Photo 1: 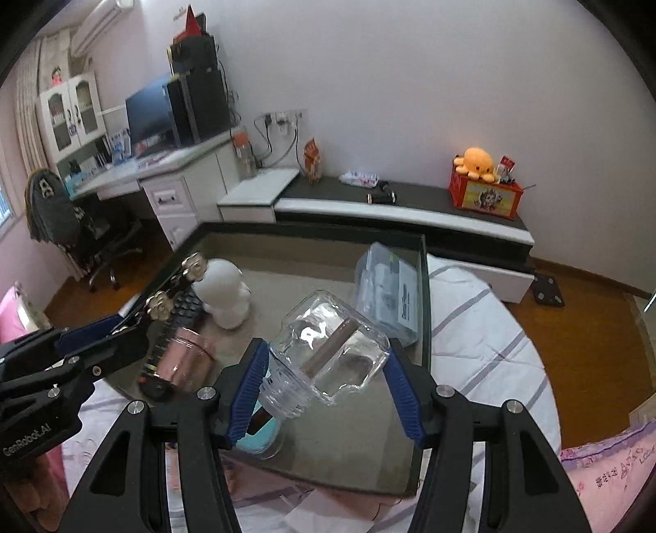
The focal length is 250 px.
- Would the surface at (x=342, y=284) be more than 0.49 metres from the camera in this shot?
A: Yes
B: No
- B
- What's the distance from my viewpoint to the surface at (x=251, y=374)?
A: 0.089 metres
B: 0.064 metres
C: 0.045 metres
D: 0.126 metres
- A
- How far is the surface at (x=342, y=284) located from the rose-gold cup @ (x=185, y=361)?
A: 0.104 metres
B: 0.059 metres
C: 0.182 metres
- C
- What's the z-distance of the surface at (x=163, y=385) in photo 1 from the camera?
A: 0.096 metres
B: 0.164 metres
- B
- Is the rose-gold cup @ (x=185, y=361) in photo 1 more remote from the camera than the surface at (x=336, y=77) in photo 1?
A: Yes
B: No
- B
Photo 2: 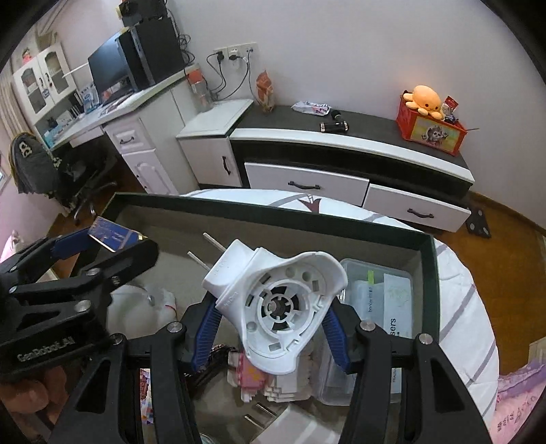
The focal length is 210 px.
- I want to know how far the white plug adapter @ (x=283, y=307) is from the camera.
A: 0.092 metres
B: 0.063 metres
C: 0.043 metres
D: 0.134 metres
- A
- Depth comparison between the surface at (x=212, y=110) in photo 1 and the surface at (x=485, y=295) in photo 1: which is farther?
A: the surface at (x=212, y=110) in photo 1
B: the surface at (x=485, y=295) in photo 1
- A
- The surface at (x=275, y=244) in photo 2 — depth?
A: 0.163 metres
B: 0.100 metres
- A
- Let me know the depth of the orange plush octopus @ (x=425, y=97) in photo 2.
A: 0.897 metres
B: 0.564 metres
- B
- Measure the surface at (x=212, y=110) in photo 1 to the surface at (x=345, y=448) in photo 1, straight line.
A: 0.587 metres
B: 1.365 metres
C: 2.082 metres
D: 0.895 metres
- B
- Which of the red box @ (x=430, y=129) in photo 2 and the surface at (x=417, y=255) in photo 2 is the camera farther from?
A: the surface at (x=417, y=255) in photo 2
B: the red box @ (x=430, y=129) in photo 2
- B
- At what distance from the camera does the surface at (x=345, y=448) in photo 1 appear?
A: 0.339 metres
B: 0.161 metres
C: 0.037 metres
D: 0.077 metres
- B
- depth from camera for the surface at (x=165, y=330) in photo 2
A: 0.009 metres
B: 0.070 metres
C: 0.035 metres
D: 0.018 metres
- B
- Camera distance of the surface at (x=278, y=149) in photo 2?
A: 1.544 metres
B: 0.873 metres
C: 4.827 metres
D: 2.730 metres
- B
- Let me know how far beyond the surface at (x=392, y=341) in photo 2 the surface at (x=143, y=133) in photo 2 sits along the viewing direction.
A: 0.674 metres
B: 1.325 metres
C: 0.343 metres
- A
